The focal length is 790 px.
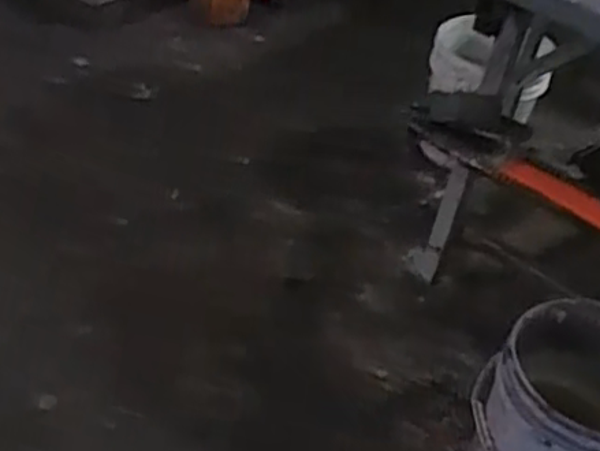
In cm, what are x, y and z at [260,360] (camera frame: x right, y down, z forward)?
(-8.7, 29.6, 171.1)

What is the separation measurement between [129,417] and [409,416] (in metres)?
0.60

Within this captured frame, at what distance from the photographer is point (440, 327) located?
6.178 ft

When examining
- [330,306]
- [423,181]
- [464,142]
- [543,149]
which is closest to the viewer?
[464,142]

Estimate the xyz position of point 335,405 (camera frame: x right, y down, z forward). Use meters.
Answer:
(0.077, 0.394, 1.708)

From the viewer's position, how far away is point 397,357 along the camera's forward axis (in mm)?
1826

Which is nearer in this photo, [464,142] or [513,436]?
[513,436]

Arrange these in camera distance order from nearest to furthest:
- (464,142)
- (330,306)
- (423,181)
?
(464,142)
(330,306)
(423,181)

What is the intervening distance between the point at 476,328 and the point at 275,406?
551mm

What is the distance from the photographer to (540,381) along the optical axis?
4.998ft

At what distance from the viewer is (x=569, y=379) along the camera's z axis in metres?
1.50

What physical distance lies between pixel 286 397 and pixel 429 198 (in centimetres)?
88.6

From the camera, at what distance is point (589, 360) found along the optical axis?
1.48m

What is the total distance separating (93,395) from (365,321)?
2.152 ft

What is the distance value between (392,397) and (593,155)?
0.80 meters

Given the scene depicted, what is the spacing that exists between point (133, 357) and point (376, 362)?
56.0 centimetres

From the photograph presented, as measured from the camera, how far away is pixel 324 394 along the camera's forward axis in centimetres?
171.8

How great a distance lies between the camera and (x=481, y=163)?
153.0 cm

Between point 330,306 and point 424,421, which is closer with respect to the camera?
point 424,421

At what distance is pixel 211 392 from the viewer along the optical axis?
167.9 cm

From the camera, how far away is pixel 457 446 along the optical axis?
5.368ft

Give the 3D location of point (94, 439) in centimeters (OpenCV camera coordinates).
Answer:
(-41.9, 43.7, 156.7)

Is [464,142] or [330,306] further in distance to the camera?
[330,306]
